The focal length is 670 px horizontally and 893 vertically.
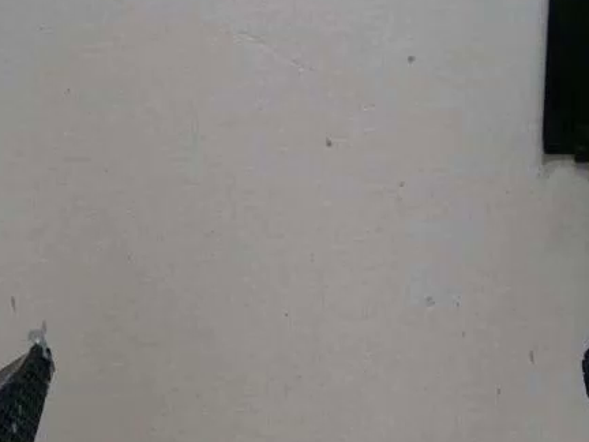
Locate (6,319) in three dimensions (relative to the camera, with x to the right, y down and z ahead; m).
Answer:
(-0.235, 0.060, 0.527)

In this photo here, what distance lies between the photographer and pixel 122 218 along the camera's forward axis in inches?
20.17

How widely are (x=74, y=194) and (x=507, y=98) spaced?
0.327 metres

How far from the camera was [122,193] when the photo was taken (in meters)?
0.510

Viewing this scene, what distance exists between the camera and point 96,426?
0.533m

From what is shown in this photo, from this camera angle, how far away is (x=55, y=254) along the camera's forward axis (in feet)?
1.700

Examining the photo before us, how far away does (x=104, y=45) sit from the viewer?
0.498 metres

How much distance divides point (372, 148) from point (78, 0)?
232 mm

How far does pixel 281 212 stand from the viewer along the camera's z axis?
505mm

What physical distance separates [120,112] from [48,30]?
7.0 centimetres

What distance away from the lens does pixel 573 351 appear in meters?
0.507

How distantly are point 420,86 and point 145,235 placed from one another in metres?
0.222

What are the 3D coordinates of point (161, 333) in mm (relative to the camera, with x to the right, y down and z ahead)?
(-106, 67, 521)

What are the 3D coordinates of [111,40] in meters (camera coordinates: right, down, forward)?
(-0.137, -0.100, 0.498)

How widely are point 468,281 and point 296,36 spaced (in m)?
0.186

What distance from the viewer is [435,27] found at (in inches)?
19.06

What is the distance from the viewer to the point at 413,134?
494 mm

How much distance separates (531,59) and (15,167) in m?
0.387
